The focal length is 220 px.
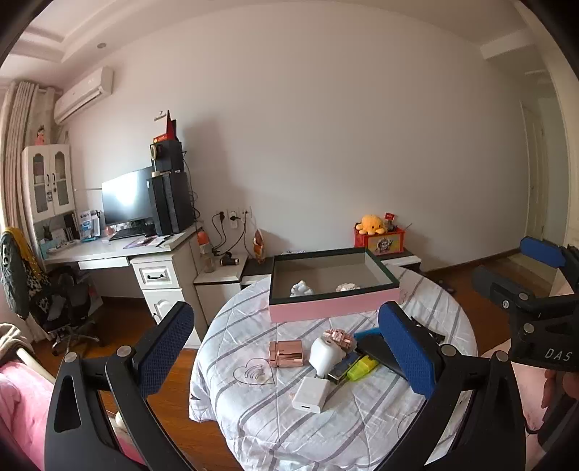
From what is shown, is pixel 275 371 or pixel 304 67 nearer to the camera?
pixel 275 371

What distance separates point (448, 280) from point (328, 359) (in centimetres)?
195.8

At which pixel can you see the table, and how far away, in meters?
(253, 427), 0.215 meters

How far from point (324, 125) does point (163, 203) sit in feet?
3.812

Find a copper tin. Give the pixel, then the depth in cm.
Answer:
(285, 353), 30.9 cm

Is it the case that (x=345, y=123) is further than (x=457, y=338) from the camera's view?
Yes

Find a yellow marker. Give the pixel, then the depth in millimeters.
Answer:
[362,367], 281 millimeters

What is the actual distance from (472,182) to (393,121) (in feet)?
3.310

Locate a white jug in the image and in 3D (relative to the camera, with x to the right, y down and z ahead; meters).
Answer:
(325,353), at (0.060, 0.166, 0.289)

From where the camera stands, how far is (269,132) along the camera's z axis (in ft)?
4.574

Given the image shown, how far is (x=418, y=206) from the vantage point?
1548mm

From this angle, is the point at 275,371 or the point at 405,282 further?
the point at 405,282

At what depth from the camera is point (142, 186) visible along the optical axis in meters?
1.307

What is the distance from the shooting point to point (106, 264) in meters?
1.039

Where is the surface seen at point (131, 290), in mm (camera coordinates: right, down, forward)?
(-1447, 489, 1717)

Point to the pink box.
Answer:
(333, 308)

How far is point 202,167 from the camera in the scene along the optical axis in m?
1.440

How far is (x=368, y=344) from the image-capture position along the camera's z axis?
31.6 centimetres

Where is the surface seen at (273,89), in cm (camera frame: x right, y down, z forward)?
(-7.5, -104.0, 130.9)

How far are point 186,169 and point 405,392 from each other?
1.644 m

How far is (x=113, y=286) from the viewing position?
1.714 metres

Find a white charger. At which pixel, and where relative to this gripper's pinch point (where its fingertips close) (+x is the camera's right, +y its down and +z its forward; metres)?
(311, 394), offset (0.036, 0.172, 0.111)

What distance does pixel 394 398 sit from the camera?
0.220 m
